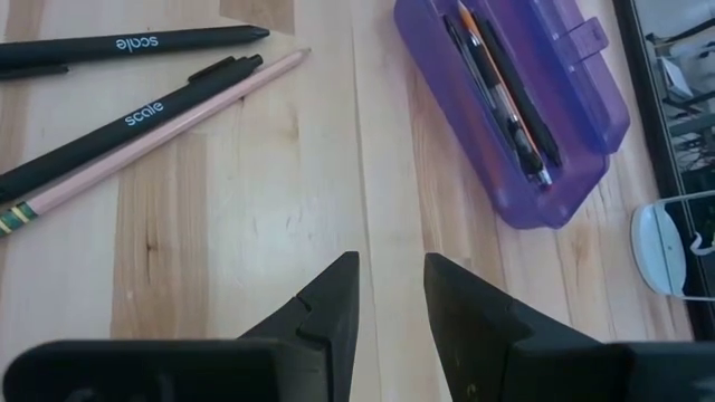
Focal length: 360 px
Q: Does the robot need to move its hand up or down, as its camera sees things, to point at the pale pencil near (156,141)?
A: Up.
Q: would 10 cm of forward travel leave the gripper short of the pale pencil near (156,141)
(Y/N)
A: N.
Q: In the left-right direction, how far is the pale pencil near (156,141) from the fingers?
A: 10.8 cm to the left.
